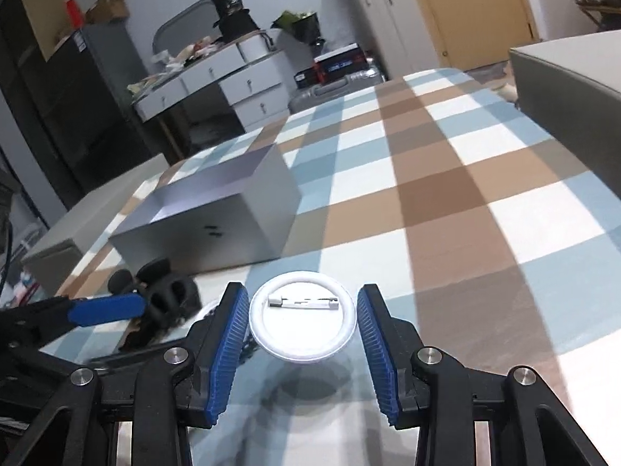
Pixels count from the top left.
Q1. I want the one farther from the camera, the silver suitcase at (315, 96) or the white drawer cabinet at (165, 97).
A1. The white drawer cabinet

